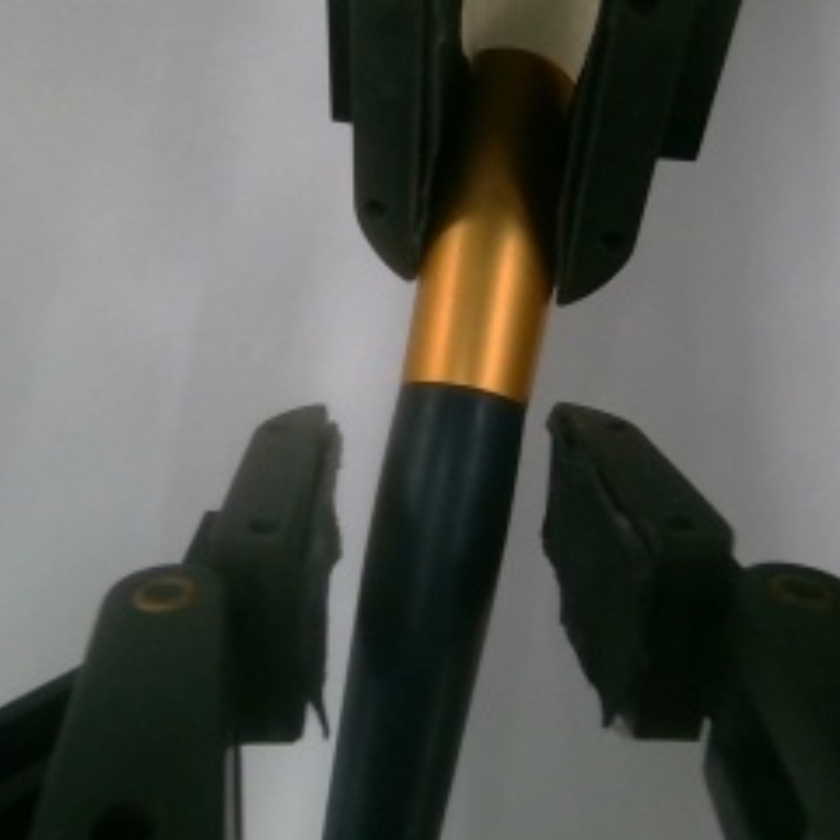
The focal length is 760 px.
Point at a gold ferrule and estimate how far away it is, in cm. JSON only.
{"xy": [488, 257], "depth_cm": 9.4}
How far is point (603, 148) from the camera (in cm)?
8.5
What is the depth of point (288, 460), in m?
0.087
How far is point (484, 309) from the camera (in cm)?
9.2
